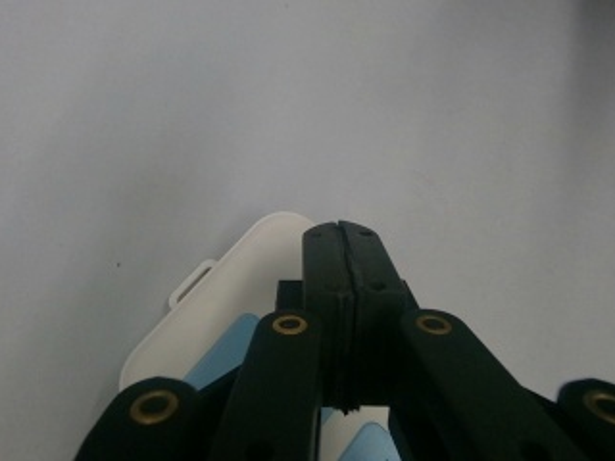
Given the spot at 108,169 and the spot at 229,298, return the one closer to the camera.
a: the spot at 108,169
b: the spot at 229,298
b: the spot at 229,298

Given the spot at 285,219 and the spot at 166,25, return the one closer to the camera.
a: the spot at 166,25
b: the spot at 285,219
b: the spot at 285,219

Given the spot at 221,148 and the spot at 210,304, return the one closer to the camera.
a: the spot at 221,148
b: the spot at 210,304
b: the spot at 210,304

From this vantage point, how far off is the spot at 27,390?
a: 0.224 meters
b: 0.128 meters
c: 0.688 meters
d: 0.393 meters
b: 0.128 meters

